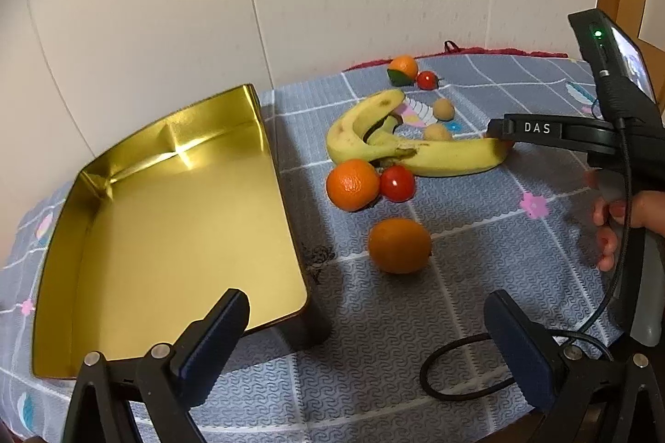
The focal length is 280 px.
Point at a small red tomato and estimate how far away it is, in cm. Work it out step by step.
Pixel: (397, 182)
Edge pixels: (397, 165), (397, 202)
Apparent span = 202 − 165 = 37 px
Actual span ≈ 2.9 cm
Distance = focal length × actual span ÷ apparent span = 280 × 2.9 ÷ 37 = 21.9 cm
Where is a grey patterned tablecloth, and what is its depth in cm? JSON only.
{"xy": [460, 301], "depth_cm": 16.9}
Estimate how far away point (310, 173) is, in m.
0.254
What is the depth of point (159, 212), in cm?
23.5
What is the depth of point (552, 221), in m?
0.202
